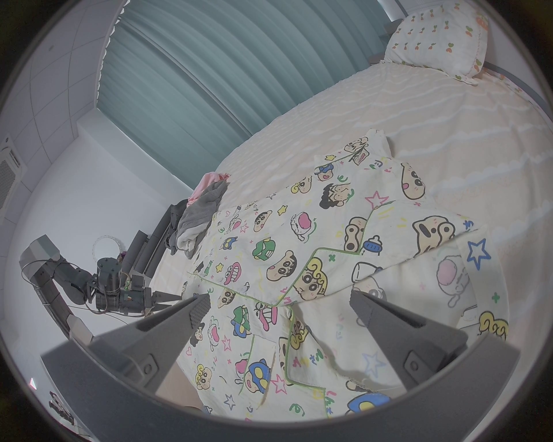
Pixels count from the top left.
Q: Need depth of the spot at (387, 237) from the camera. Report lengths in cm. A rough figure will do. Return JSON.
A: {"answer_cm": 12}
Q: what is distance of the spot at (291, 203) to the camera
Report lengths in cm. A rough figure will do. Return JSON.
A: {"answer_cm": 27}
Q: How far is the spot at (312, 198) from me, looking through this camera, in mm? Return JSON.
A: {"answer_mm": 243}
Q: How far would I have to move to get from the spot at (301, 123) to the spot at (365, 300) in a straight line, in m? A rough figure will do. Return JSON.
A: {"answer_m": 0.69}
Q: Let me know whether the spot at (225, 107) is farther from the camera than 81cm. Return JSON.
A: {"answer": true}
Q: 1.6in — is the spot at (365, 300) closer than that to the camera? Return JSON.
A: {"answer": false}
